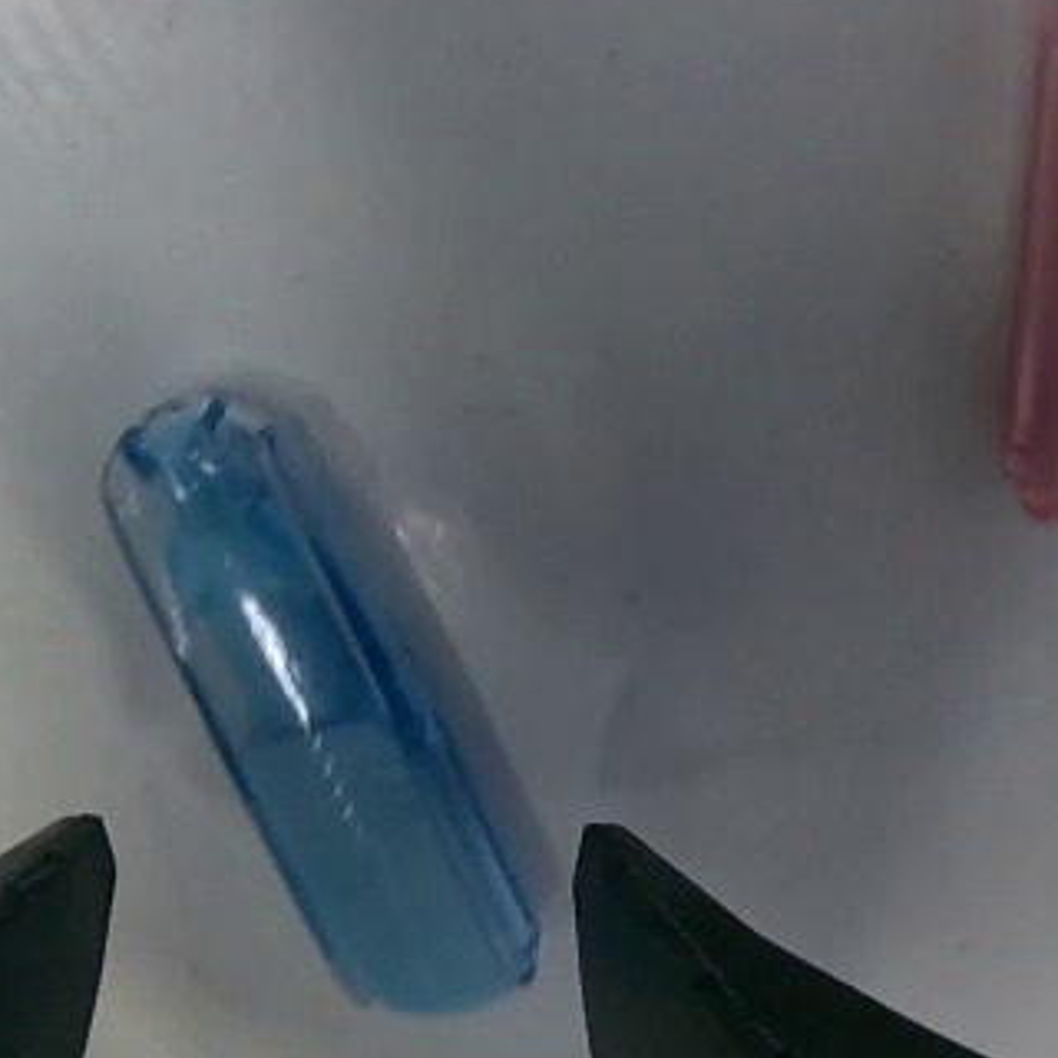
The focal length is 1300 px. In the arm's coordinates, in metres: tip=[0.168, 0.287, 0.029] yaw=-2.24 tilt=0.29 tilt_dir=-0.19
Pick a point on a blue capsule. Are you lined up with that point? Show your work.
Blue capsule: pixel (325, 712)
Spot straight below the gripper: (342, 825)
Offset right in the image ≈ -0.002 m
Offset up in the image ≈ 0.017 m
Image right, in the arm's axes = (cos(yaw), sin(yaw)) = (cos(-2.24), sin(-2.24)) = (-0.620, -0.784)
Image up, in the arm's axes = (-sin(yaw), cos(yaw)) = (0.784, -0.620)
Move = offset right × image right + offset up × image up = -0.002 × (-0.620, -0.784) + 0.017 × (0.784, -0.620) = (0.015, -0.009) m
New position = tip + move = (0.168, 0.287) + (0.015, -0.009) = (0.183, 0.278) m
Distance to move = √(0.015² + (-0.009)²) = 0.017 m
Lined up (within 0.02 m)? 0.017 < 0.02, so yes
